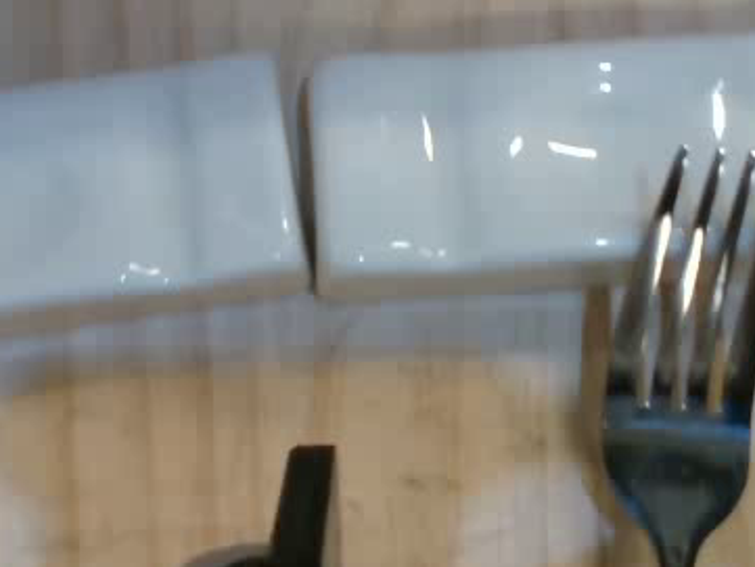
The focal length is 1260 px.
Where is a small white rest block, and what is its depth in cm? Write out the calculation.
Pixel: (498, 168)
Opposite edges: (607, 42), (620, 274)
Size in the image = sqrt((620 - 607)**2 + (274 - 42)**2) = 232 px
Real size ~ 4.2 cm
Depth = focal length * real size / size in the image = 1260 * 4.2 / 232 = 22.8 cm
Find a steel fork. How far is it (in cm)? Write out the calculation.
Pixel: (680, 396)
Opposite edges: (607, 397), (749, 419)
Size in the image = sqrt((749 - 607)**2 + (419 - 397)**2) = 144 px
Real size ~ 2.5 cm
Depth = focal length * real size / size in the image = 1260 * 2.5 / 144 = 21.9 cm
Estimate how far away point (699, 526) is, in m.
0.220
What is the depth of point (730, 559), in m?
0.232
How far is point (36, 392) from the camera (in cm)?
23.5
